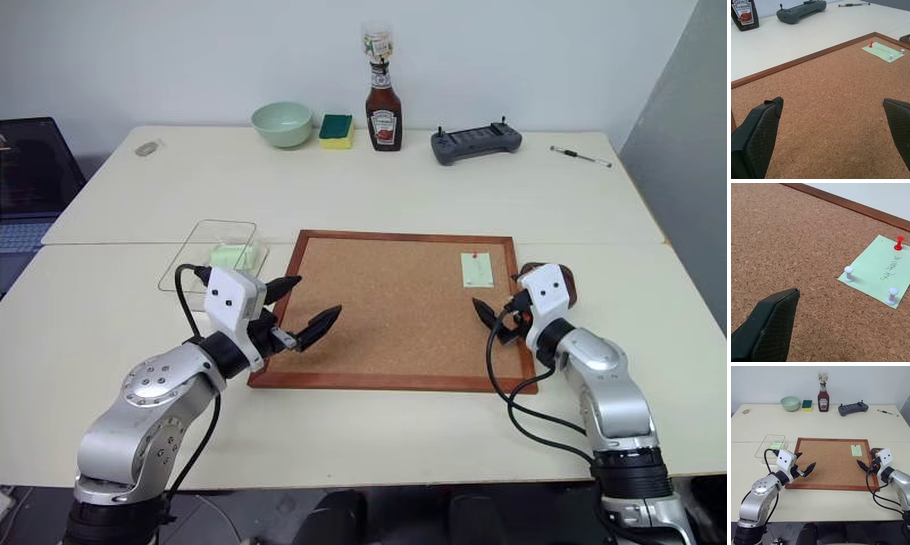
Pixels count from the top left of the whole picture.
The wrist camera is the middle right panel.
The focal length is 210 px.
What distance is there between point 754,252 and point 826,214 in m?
0.094

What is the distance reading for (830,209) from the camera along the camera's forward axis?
245mm

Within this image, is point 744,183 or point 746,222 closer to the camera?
point 746,222

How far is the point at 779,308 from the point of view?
81 millimetres

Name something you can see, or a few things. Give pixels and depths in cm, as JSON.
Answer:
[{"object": "red pushpin", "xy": [898, 244], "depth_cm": 18.5}]

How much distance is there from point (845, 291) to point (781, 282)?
0.162ft

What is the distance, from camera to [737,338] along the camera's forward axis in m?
0.065

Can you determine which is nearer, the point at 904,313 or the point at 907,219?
the point at 904,313

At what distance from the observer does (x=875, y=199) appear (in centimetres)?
28.3

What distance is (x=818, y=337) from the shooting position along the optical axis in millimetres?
126

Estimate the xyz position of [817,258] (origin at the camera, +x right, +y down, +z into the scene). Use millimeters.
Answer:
(-2, -12, 179)

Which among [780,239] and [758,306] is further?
[780,239]

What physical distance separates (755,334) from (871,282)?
0.359ft

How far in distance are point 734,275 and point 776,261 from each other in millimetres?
33

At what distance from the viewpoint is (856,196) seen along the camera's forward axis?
292mm

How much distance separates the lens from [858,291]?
15.2 cm

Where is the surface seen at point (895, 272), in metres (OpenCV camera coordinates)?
(0.063, 0.000, 0.164)

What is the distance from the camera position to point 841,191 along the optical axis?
0.306 m
